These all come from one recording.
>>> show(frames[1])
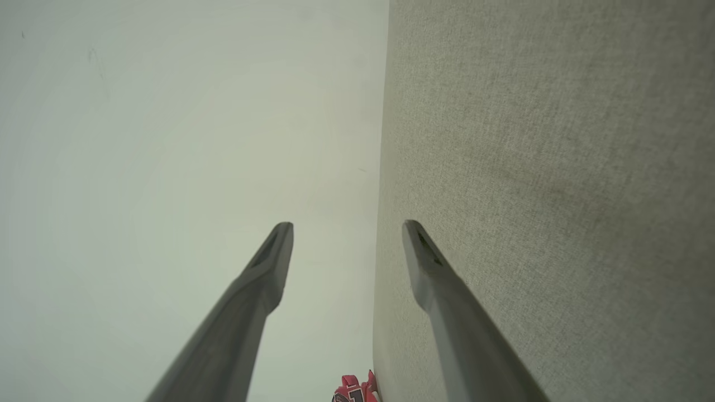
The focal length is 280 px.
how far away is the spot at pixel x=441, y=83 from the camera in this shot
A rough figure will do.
9 in
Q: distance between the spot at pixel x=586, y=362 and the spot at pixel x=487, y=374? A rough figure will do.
4 in
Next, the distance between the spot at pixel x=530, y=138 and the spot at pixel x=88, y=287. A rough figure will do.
42 in
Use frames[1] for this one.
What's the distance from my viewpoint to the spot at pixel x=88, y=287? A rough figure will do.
29 in
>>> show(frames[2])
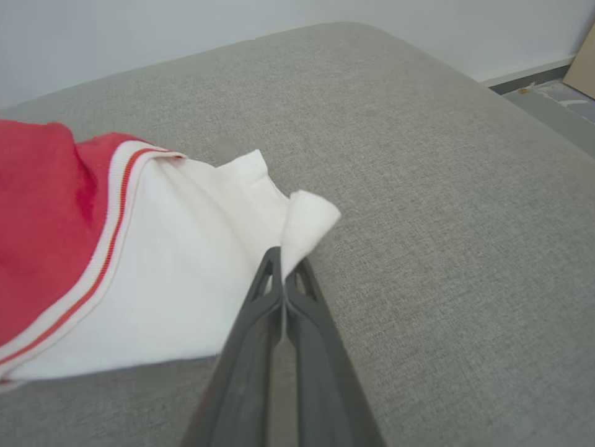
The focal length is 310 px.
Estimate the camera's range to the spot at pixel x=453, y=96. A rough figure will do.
10 in
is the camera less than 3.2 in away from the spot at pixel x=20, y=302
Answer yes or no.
no
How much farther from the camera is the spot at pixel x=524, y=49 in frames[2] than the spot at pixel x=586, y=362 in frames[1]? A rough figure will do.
25 in
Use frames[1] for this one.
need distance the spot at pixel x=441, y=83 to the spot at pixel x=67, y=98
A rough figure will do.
28 in
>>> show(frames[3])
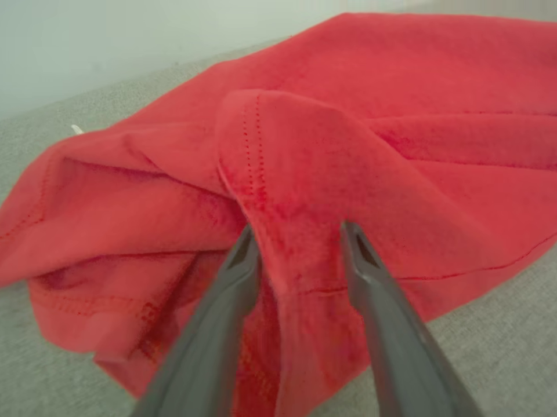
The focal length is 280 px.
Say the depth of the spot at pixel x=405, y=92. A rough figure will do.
5 in
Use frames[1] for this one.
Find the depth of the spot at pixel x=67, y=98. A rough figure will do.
20 in
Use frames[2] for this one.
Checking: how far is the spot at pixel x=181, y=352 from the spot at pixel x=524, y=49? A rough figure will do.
39 in
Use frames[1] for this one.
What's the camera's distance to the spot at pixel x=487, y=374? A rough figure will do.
2 in
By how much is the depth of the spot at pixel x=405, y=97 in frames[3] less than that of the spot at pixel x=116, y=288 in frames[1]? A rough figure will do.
25 in
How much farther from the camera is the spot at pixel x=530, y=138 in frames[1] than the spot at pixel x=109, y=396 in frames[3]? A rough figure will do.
2 in
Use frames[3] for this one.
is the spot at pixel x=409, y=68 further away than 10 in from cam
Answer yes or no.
no
